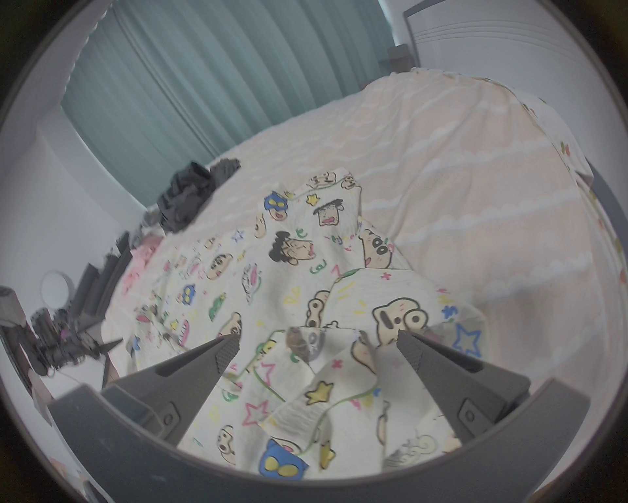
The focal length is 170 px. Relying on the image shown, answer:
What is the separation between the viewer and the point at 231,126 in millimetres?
1142

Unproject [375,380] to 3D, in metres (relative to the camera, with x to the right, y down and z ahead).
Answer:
(0.045, 0.091, 0.099)

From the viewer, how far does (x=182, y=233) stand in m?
0.481

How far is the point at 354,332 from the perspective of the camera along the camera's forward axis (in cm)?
12.1

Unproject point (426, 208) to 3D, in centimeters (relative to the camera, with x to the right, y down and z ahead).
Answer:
(12.2, -4.6, 15.9)

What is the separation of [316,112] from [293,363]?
1.025 metres

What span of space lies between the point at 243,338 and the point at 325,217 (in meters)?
0.166

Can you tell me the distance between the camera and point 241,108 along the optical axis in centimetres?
103.2

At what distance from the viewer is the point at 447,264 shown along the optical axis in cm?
12.9

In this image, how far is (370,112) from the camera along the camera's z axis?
349 mm

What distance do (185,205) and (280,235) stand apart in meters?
0.457

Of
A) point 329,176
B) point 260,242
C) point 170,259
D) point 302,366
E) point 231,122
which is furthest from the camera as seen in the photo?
point 231,122

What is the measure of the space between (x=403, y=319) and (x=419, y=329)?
0.040ft

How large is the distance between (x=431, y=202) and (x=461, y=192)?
40 mm

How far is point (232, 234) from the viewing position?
291 millimetres

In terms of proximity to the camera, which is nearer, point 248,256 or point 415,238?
point 415,238

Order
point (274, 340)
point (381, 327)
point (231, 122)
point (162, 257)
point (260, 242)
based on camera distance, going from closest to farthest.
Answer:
point (381, 327) → point (274, 340) → point (260, 242) → point (162, 257) → point (231, 122)

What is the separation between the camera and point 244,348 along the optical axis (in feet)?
0.509

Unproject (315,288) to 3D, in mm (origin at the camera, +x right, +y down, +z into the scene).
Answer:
(2, 38, 171)

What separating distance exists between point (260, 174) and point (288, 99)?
3.539ft

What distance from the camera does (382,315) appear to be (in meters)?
0.110

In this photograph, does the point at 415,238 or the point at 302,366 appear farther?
the point at 415,238
